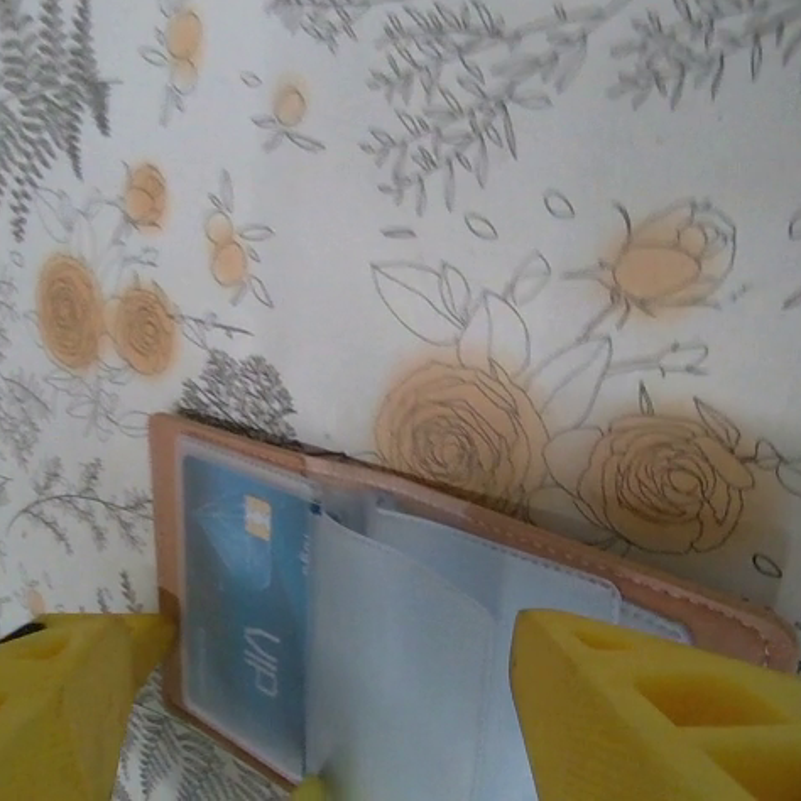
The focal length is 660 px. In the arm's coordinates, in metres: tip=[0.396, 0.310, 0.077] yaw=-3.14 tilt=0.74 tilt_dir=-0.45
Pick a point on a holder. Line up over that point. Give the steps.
Holder: at (580, 556)
Going straight down, the gripper lands at: (474, 547)
Error right in the image ≈ 0.018 m
Error up in the image ≈ 0.001 m
Image right, in the arm's axes = (cos(yaw), sin(yaw)) = (cos(-3.14), sin(-3.14)) = (-1.000, -0.002)
Image up, in the arm's axes = (-sin(yaw), cos(yaw)) = (0.002, -1.000)
Move = error right · image right + error up · image up = 0.018 · (-1.000, -0.002) + 0.001 · (0.002, -1.000) = (-0.018, -0.001) m
Goal = tip + move = (0.396, 0.310) + (-0.018, -0.001) = (0.378, 0.309) m
Length of the move = √((-0.018)² + (-0.001)²) = 0.018 m
Lined up before moving (within 0.02 m)? 0.018 < 0.02, so yes
